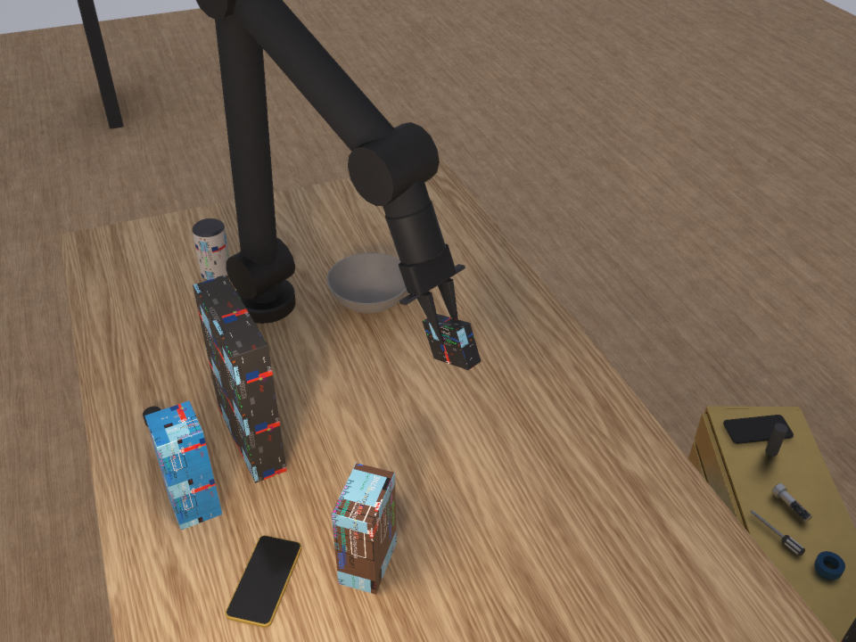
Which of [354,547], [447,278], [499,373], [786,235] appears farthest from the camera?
[786,235]

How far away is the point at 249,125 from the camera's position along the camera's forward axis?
146.1 centimetres

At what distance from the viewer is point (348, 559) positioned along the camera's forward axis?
48.61 inches

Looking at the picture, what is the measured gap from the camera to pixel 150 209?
3750 millimetres

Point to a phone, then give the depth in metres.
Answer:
[264, 581], 1.278 metres

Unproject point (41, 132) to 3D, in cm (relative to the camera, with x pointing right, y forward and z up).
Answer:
(-190.7, 426.2, 93.0)

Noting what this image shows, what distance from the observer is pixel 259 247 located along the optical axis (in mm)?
1639

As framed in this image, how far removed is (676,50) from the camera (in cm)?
509.3

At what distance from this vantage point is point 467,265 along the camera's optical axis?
189.2 centimetres

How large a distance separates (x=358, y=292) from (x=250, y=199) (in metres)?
0.343

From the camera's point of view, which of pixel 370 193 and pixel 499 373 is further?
pixel 499 373

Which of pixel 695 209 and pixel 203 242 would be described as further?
pixel 695 209

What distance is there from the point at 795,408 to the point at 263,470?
54.49 inches

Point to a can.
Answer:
[211, 247]

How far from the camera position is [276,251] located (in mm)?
1685

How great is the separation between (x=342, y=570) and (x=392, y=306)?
626 mm

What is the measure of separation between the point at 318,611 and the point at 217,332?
1.428 feet

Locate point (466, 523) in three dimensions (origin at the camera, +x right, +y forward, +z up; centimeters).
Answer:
(6.2, 137.0, -32.2)

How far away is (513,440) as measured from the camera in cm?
150.4
